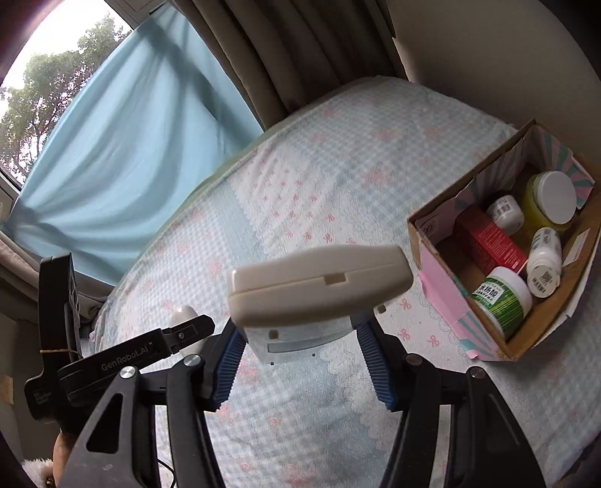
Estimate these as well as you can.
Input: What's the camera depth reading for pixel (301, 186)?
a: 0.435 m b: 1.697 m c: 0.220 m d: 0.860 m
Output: a
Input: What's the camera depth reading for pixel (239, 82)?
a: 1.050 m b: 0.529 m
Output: b
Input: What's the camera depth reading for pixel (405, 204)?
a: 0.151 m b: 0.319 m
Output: b
